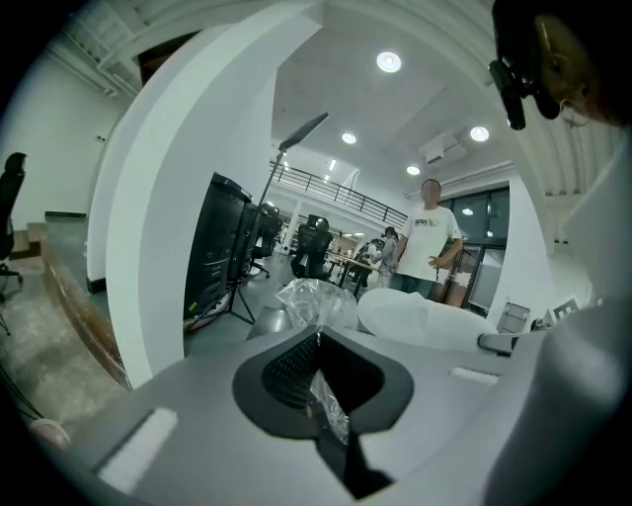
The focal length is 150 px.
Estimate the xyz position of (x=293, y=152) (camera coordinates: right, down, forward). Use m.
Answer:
(-0.976, -4.487, 5.901)

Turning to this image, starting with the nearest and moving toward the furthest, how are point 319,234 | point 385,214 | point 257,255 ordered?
point 319,234 → point 257,255 → point 385,214

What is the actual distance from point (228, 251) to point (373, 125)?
5.532 meters

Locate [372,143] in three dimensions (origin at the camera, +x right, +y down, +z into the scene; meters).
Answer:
(2.071, -3.955, 4.497)

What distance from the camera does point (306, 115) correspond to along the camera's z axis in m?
4.141

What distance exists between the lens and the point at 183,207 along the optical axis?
361 mm

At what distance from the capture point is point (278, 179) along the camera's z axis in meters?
5.626

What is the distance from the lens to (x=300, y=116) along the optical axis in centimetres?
423.3

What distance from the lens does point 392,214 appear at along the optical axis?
6202 mm

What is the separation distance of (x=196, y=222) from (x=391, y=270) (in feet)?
4.897

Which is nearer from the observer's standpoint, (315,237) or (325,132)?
(315,237)

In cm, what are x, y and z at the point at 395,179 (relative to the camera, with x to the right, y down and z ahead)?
(350.9, -323.2, 570.4)

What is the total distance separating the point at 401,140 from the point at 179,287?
6.173m

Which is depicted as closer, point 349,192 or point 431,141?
point 431,141

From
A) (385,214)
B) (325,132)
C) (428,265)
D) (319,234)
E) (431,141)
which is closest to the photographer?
(428,265)

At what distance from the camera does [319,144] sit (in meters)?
5.412

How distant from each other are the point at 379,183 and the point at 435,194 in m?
6.009

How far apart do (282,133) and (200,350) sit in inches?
287.65

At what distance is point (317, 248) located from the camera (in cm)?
184.2

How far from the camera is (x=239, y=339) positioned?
907 mm

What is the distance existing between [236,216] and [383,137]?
556.7cm

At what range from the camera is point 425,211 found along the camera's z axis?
121.6 cm
